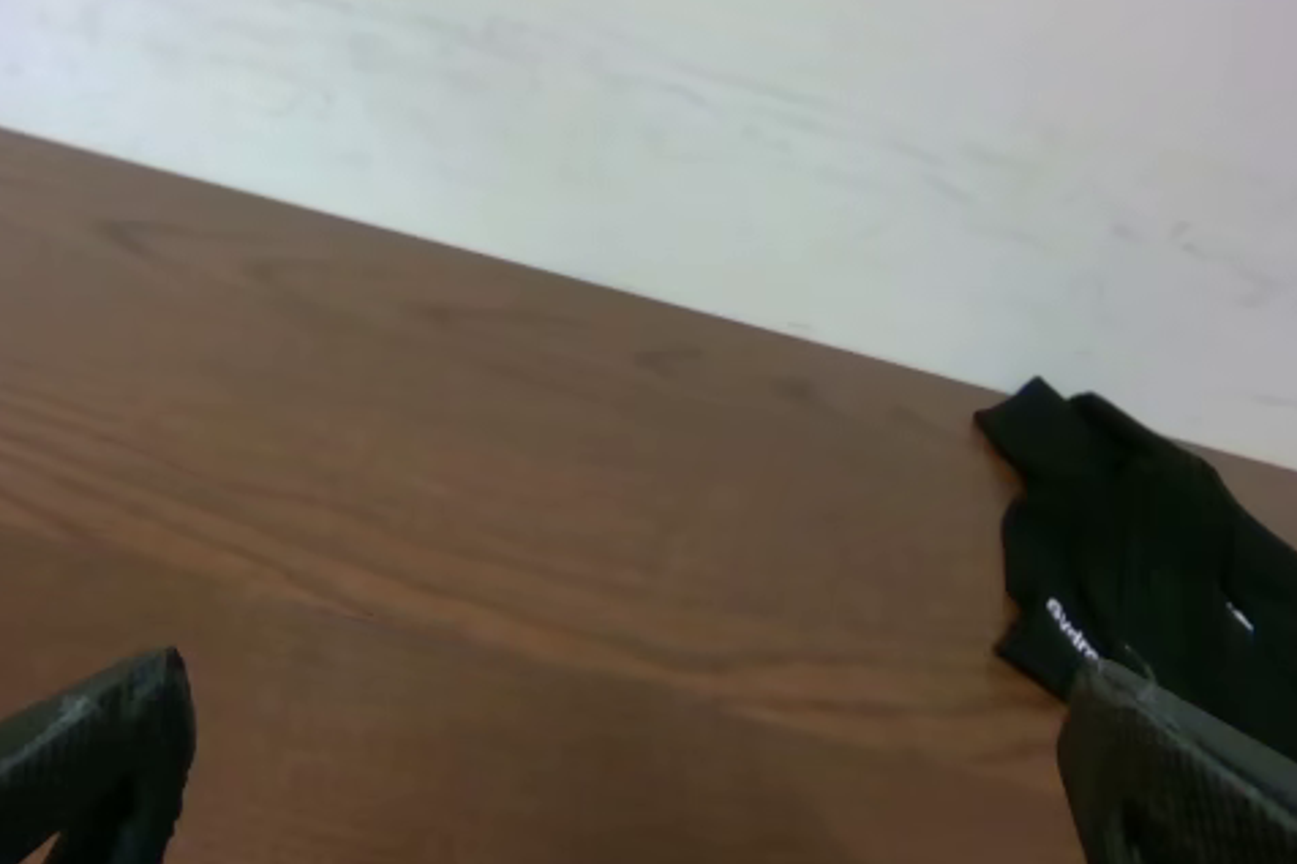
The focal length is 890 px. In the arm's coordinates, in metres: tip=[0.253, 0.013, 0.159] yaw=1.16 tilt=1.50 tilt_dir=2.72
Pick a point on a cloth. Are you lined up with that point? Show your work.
Cloth: at (1159, 584)
Spot straight below the gripper: below the picture
Error right in the picture ~ 0.293 m
Error up in the picture ~ 0.269 m
Picture right, in the arm's axes = (cos(yaw), sin(yaw)) = (cos(1.16), sin(1.16)) = (0.399, 0.917)
Picture up, in the arm's axes = (-sin(yaw), cos(yaw)) = (-0.917, 0.399)
Move = error right * picture right + error up * picture up = 0.293 * (0.399, 0.917) + 0.269 * (-0.917, 0.399) = (-0.130, 0.376) m
Goal = tip + move = (0.253, 0.013) + (-0.130, 0.376) = (0.123, 0.389) m
Length of the move = sqrt((-0.130)**2 + 0.376**2) = 0.398 m
Lined up (within 0.02 m)? 0.398 >= 0.02, so no
